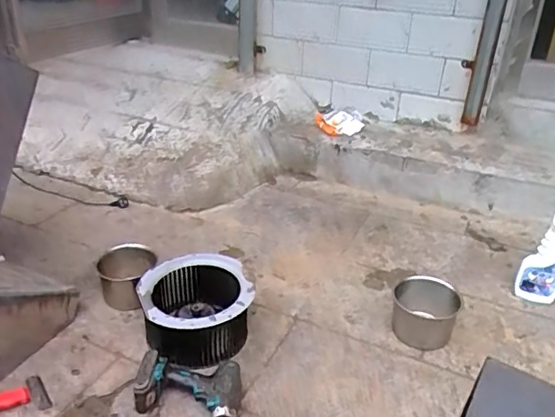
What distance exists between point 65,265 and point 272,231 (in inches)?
24.97

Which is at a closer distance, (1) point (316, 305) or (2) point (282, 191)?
(1) point (316, 305)

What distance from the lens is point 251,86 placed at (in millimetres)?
2342

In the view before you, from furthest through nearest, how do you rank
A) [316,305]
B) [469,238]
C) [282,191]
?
1. [282,191]
2. [469,238]
3. [316,305]

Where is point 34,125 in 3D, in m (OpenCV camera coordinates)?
(-0.977, -0.333, 2.129)

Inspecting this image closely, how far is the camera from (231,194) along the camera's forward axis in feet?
6.24

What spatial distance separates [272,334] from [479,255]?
0.75 meters

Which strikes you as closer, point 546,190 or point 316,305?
point 316,305

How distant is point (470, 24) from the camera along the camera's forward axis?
2063mm

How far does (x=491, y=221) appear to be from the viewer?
1822 millimetres

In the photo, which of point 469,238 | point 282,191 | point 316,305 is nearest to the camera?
point 316,305

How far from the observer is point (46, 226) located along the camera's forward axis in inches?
67.27

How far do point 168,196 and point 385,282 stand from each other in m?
0.81

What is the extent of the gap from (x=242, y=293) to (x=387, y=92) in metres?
1.37

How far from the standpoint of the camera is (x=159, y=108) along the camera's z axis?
237.4 cm

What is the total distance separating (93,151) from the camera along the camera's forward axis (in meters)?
2.08

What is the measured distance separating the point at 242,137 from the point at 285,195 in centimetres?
35.2

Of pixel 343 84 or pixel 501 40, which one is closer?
pixel 501 40

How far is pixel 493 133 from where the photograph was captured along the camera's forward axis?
6.811 feet

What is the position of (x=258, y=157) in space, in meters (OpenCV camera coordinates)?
(-0.071, -0.189, 1.981)

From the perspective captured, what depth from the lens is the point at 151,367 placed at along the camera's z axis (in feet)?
3.45

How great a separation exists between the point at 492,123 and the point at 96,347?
1664mm

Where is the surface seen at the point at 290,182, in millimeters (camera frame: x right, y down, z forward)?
(47, -95, 2004)
